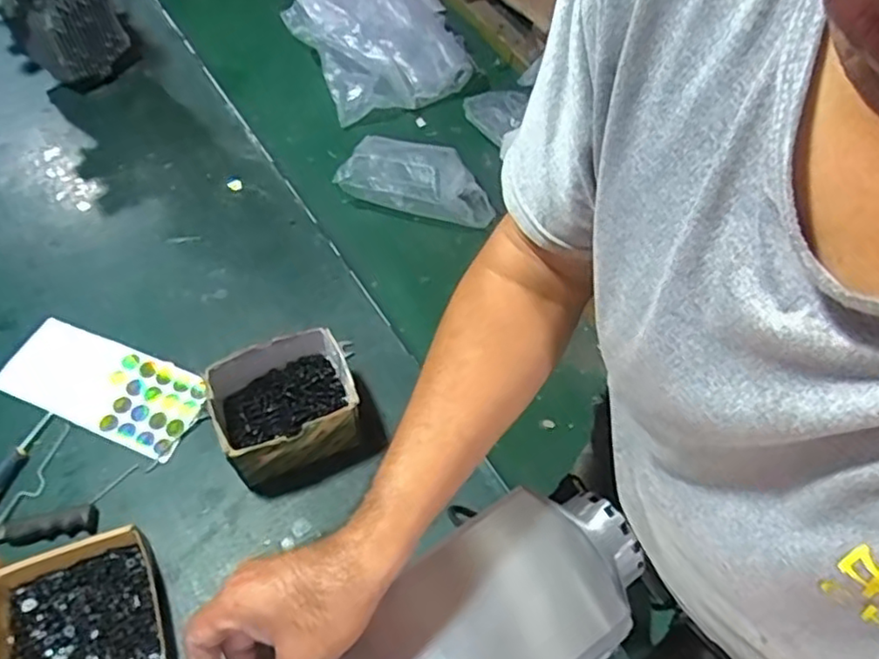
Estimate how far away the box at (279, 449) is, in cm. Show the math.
Edge pixels: (215, 430), (352, 375)
Actual size ≈ 16.4 cm
Size in pixels = √((352 - 215)² + (430 - 375)²) = 148 px
Focal length ≈ 650 px
Depth = focal length · actual size / size in pixels = 650 · 16.4 / 148 = 72.0 cm
